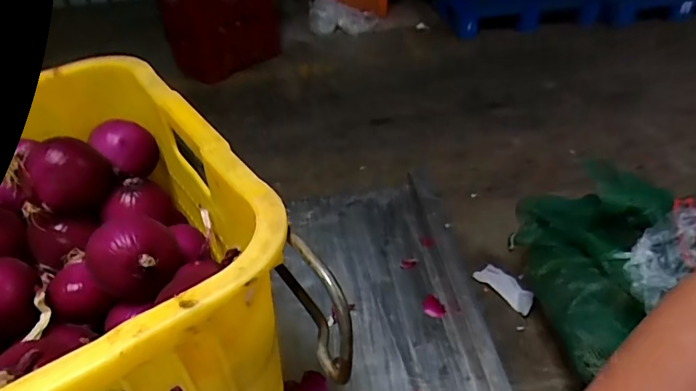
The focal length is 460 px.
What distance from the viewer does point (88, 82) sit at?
0.579 m

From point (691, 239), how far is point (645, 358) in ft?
3.233

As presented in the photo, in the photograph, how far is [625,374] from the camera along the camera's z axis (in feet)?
0.983

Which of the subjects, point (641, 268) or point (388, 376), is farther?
point (641, 268)

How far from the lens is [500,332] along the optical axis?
1.517 meters

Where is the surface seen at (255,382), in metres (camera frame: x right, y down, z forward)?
(-0.078, 0.158, 0.389)

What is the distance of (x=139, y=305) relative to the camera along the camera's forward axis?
1.457 feet

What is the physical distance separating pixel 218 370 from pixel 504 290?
1.422 meters

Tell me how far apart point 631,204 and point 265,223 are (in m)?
1.264

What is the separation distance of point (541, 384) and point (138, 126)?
49.85 inches

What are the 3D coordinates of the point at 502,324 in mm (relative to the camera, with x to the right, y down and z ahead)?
(512, 430, 1531)

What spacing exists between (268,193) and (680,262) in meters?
1.134

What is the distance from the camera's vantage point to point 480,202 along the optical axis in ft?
6.981

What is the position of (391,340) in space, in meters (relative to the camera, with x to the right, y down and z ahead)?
(0.054, 0.180, 0.569)

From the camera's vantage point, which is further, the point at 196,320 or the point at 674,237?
the point at 674,237

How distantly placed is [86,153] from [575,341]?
3.790 ft

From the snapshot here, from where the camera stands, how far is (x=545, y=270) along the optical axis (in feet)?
4.395

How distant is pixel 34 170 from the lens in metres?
0.477

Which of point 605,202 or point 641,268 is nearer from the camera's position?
point 641,268

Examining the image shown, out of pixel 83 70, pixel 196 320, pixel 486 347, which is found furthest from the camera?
pixel 83 70

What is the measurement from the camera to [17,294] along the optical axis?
17.10 inches

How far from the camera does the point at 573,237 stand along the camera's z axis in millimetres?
1258

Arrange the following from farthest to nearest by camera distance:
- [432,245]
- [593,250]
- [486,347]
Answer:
1. [593,250]
2. [432,245]
3. [486,347]
